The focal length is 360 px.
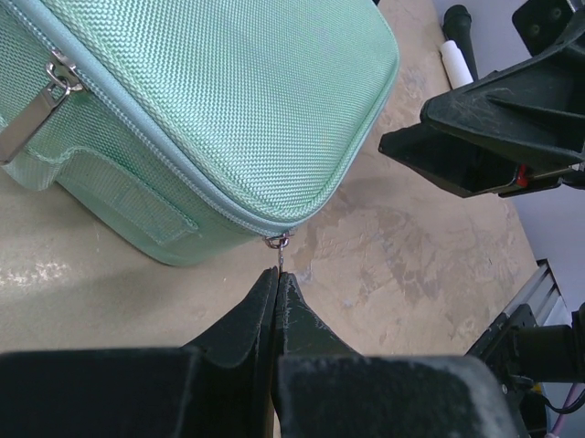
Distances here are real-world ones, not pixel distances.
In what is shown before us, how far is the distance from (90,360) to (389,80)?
242 mm

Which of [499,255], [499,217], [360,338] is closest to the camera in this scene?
[360,338]

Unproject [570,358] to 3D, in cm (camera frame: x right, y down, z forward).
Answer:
(29.3, 14.7, 37.9)

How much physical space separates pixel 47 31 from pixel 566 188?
0.732m

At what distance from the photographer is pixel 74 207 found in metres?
0.174

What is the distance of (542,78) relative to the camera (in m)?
0.193

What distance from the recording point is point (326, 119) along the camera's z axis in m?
0.174

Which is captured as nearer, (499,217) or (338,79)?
(338,79)

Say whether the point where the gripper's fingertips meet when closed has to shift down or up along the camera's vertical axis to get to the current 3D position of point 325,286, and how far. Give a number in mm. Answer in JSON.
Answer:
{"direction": "down", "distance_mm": 24}

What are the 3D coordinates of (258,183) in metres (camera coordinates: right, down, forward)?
(-0.015, -0.014, 0.134)

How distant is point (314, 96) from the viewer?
17.3 cm

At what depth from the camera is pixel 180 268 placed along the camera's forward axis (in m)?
0.201

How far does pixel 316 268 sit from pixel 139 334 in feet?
0.439

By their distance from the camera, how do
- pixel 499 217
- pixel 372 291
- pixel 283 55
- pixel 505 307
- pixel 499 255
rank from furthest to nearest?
pixel 499 217 → pixel 499 255 → pixel 505 307 → pixel 372 291 → pixel 283 55

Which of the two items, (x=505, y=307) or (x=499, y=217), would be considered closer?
(x=505, y=307)

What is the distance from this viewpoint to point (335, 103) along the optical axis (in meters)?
0.183

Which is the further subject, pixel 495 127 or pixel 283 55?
pixel 495 127

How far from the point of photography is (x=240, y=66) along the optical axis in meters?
0.144

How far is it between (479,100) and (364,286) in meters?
0.169

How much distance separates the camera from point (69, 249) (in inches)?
6.59

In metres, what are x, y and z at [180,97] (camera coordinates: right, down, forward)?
(-0.040, -0.042, 0.120)

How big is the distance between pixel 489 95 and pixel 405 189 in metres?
0.209

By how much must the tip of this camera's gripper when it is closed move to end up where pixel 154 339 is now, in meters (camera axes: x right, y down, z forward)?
(-0.065, 0.036, 0.032)

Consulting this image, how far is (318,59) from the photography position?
0.603 feet

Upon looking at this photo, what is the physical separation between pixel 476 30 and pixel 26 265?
30.61 inches

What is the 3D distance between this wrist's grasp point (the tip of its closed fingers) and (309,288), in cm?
11.6

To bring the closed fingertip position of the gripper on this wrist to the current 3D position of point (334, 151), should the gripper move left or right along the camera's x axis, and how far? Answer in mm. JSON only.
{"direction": "right", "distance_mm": 25}
